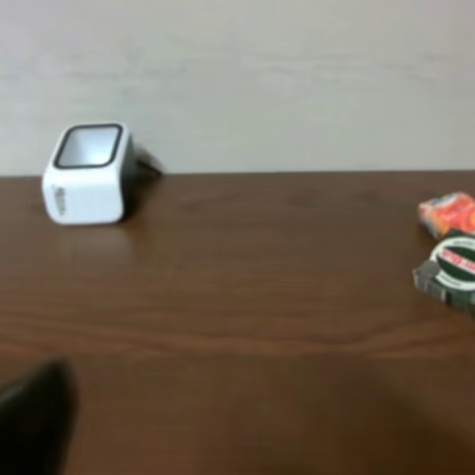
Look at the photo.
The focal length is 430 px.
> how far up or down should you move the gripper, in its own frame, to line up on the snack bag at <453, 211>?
Go 8.7 centimetres down.
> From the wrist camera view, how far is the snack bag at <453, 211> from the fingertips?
39.2 centimetres, roughly.
